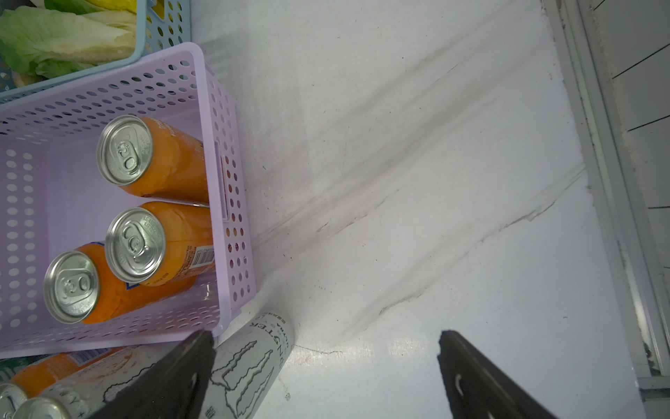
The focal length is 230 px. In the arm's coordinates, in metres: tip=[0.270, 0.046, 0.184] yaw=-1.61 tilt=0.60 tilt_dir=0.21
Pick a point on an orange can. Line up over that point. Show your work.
Orange can: pixel (159, 249)
Going straight down, the gripper lands at: (353, 277)
Error right in the picture ≈ -0.140 m
Error up in the picture ≈ 0.032 m
Picture right, in the arm's axes = (cos(yaw), sin(yaw)) = (cos(-1.61), sin(-1.61)) = (-0.039, -0.999)
Picture up, in the arm's axes = (-sin(yaw), cos(yaw)) = (0.999, -0.039)
Move = error right × picture right + error up × picture up = -0.140 × (-0.039, -0.999) + 0.032 × (0.999, -0.039) = (0.037, 0.139) m
Target = tip + move = (0.270, 0.046) + (0.037, 0.139) = (0.307, 0.185) m
Distance to move = √(0.037² + 0.139²) = 0.144 m
Lined up before moving (within 0.02 m)? 0.144 ≥ 0.02, so no
